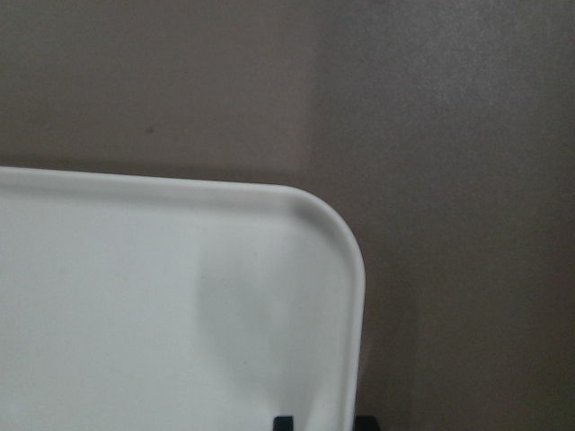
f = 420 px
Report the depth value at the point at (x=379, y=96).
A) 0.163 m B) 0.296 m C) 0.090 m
A) 0.163 m
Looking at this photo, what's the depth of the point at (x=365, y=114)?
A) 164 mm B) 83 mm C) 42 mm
A) 164 mm
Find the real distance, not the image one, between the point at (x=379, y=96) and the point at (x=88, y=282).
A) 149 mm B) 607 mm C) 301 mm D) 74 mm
A) 149 mm
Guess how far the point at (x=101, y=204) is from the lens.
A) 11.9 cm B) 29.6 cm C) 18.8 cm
C) 18.8 cm
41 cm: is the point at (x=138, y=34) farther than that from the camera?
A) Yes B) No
B) No
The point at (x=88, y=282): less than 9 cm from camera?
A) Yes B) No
B) No
